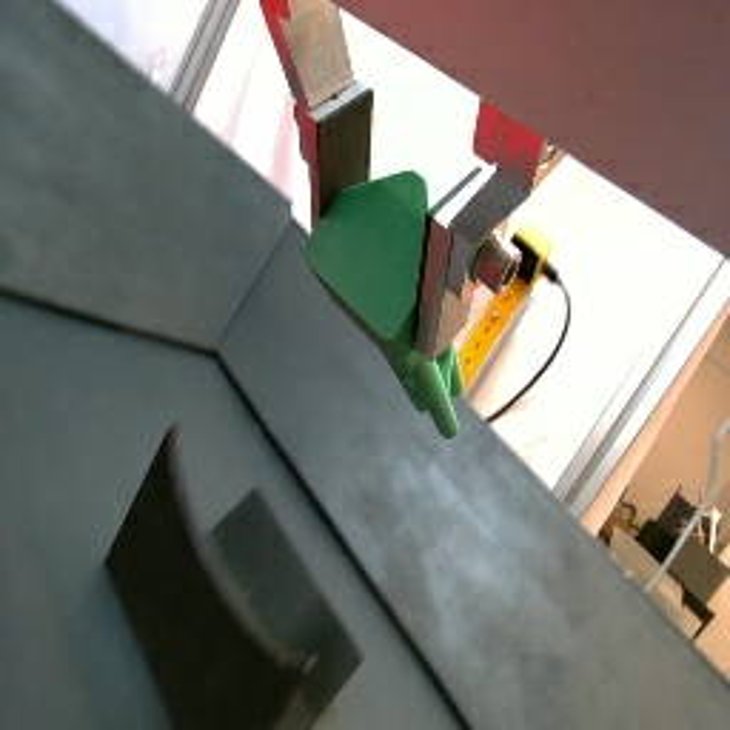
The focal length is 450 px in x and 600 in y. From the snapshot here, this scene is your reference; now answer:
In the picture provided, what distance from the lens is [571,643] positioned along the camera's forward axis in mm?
401

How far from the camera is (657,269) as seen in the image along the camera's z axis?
537mm

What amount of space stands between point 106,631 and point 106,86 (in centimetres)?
38.3

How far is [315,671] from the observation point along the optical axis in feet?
0.91

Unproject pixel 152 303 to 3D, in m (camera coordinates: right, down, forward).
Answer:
(-0.212, -0.050, 0.461)

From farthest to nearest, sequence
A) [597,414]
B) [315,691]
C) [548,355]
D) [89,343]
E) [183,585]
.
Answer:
1. [548,355]
2. [597,414]
3. [89,343]
4. [315,691]
5. [183,585]

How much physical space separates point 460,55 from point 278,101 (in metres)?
0.83

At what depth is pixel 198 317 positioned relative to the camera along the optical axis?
1.681ft

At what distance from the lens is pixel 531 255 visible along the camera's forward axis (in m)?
0.54

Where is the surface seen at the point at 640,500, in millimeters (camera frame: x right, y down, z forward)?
(2502, 877, 3902)

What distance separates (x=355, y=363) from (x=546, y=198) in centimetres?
31.4

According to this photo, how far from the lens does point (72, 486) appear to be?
272 millimetres

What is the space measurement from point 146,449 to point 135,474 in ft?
0.10

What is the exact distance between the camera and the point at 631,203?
1.839 feet

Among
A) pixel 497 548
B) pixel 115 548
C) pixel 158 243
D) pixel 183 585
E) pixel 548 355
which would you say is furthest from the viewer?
pixel 548 355

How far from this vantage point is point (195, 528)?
0.22 meters

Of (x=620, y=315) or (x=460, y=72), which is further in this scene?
(x=620, y=315)

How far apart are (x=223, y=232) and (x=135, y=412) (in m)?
0.24

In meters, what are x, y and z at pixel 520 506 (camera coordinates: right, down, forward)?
(0.172, 0.109, 0.467)

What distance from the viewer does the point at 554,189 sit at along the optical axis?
1.951 ft

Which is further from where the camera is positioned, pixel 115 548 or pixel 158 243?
pixel 158 243

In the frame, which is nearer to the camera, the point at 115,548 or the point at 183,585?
the point at 183,585

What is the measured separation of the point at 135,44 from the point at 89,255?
678 mm
